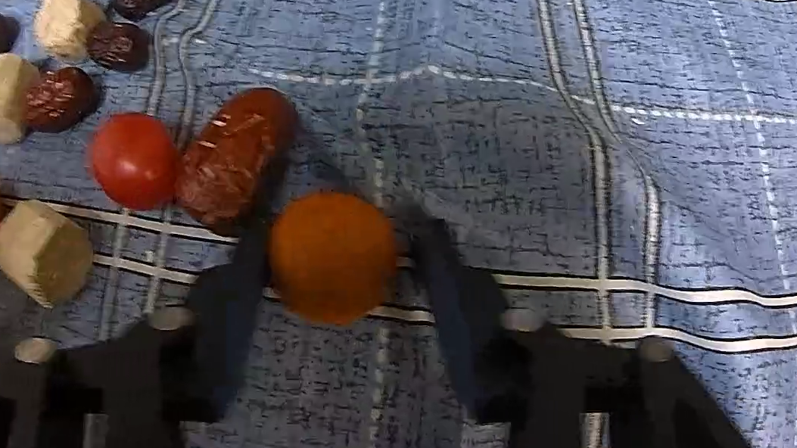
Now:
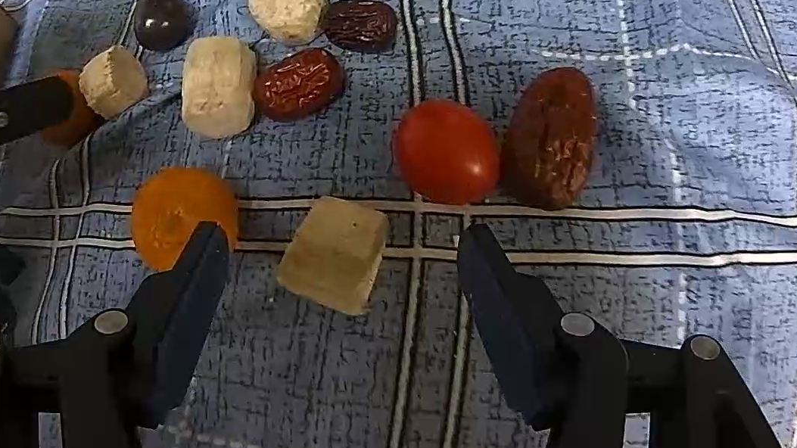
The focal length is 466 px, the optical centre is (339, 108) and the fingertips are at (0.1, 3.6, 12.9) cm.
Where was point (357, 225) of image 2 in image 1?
[37, 226]
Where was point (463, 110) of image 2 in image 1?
[160, 128]
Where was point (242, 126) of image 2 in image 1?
[16, 134]
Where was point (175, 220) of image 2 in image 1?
out of view
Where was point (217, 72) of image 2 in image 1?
out of view
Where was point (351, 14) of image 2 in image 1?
[103, 36]
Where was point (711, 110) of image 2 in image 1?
[460, 145]
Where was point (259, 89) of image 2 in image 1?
[24, 102]
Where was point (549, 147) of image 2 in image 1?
[204, 172]
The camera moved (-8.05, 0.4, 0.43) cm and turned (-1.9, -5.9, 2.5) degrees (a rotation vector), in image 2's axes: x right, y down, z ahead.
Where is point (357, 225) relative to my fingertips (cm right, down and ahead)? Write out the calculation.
Same point in image 1: (37, 226)
Lens distortion: too large to triangulate
Depth ~ 12.0 cm
Right of the camera = (x - centre x) * depth / focal length = (357 - 339) * 12.0 / 466 = 0.5 cm
Down from the camera = (y - centre y) * depth / focal length = (225 - 108) * 12.0 / 466 = 3.0 cm
From the fingertips = (right, down, depth) - fingertips = (0.5, 3.0, 12.0) - (0.1, 3.6, 12.9) = (0.4, -0.6, -0.9) cm
Is that point where the fingertips would close? yes
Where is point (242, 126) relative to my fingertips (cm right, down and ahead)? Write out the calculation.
Same point in image 1: (16, 134)
Lens distortion: too large to triangulate
Depth ~ 16.5 cm
Right of the camera = (x - centre x) * depth / focal length = (242 - 339) * 16.5 / 466 = -3.4 cm
Down from the camera = (y - centre y) * depth / focal length = (126 - 108) * 16.5 / 466 = 0.6 cm
From the fingertips = (right, down, depth) - fingertips = (-3.4, 0.6, 16.5) - (0.1, 3.6, 12.9) = (-3.5, -3.0, 3.6) cm
Is that point where the fingertips would close? no
